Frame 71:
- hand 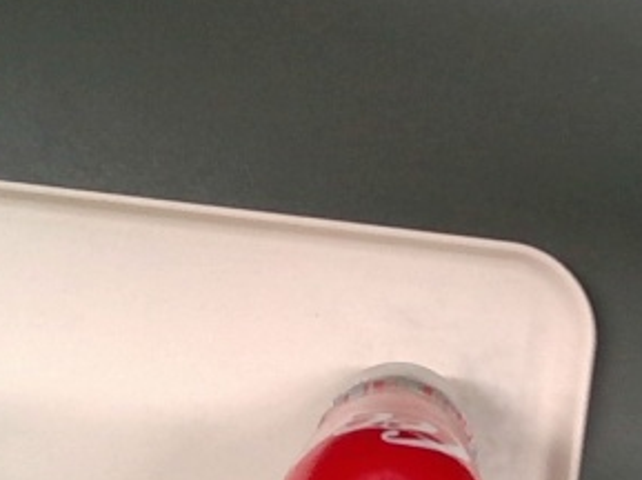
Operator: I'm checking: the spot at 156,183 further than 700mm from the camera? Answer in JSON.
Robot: {"result": false}
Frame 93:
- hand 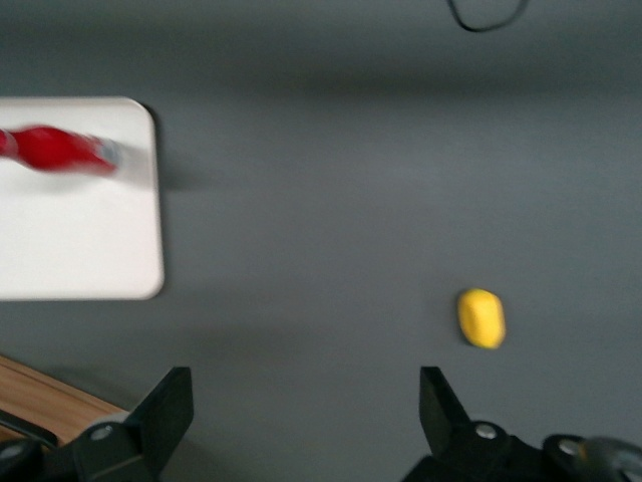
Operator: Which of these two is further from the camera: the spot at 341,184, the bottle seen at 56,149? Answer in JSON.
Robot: {"result": "spot at 341,184"}
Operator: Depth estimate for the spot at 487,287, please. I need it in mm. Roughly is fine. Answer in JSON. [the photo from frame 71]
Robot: {"result_mm": 316}
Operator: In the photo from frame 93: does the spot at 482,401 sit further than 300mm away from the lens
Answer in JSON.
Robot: {"result": true}
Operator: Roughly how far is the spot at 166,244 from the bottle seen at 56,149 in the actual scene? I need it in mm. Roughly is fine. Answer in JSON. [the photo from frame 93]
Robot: {"result_mm": 174}
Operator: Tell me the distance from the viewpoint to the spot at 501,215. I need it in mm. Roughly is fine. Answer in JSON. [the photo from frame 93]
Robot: {"result_mm": 528}
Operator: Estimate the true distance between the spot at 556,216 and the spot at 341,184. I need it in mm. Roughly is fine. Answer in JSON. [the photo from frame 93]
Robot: {"result_mm": 302}
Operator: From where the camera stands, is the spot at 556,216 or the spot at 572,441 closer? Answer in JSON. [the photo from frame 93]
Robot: {"result": "spot at 572,441"}
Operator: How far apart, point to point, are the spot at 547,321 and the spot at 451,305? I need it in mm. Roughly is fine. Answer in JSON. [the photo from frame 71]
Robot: {"result_mm": 36}
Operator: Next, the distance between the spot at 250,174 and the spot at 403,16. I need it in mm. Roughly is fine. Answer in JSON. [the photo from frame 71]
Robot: {"result_mm": 84}
